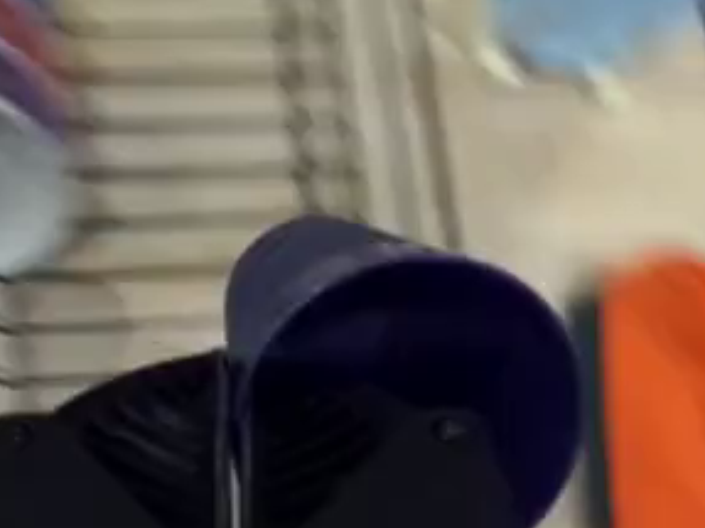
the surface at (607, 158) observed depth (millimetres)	582
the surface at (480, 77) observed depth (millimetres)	569
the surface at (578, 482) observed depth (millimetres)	526
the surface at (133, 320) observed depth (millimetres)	468
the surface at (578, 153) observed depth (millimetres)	577
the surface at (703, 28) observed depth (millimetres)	637
